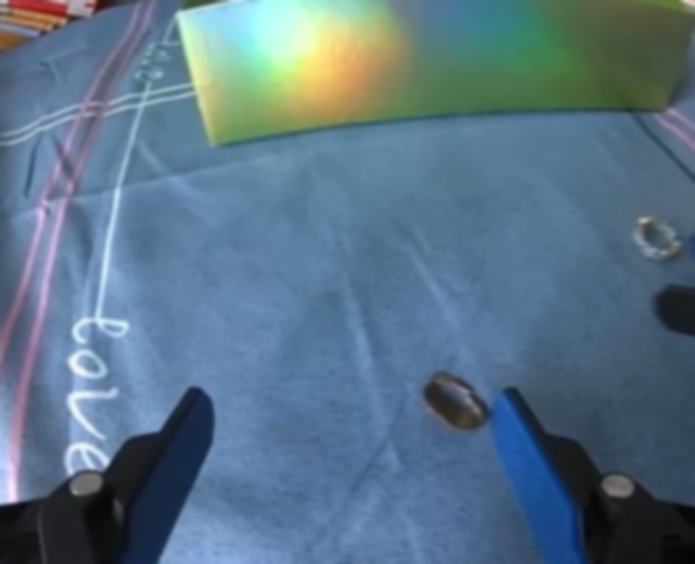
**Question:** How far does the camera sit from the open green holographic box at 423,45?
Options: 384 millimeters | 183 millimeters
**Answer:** 183 millimeters

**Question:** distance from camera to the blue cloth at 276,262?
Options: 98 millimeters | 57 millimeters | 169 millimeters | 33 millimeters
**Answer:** 169 millimeters

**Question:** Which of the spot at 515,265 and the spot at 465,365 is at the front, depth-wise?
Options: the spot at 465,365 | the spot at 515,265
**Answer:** the spot at 465,365

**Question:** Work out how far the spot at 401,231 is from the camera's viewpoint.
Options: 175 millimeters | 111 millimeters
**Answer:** 175 millimeters

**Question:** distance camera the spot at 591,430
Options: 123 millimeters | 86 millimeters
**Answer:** 123 millimeters

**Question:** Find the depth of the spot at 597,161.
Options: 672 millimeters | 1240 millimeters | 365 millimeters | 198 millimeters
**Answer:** 198 millimeters

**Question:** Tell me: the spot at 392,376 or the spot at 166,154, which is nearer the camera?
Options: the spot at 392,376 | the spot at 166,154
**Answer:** the spot at 392,376

